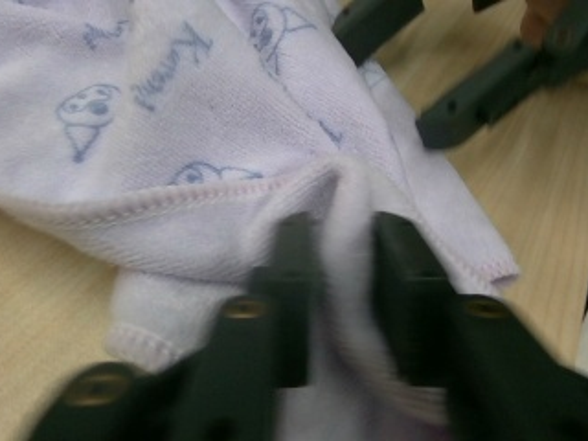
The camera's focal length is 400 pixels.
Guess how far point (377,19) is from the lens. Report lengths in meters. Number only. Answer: 0.157
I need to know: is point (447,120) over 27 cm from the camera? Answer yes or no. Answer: no
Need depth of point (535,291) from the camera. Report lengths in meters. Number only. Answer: 0.150
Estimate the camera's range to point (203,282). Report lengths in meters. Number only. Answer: 0.096
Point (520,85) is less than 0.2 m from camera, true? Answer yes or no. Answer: yes
